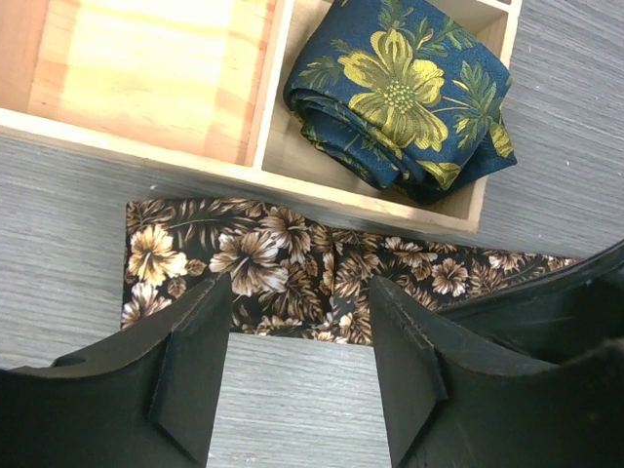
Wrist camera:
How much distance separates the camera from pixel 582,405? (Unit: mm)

Roughly 41 mm

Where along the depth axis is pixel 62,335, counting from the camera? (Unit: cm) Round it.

Roughly 21 cm

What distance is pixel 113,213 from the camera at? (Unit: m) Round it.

Roughly 0.21 m

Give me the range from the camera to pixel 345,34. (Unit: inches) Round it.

Roughly 7 in

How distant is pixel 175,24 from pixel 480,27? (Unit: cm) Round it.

Roughly 16 cm

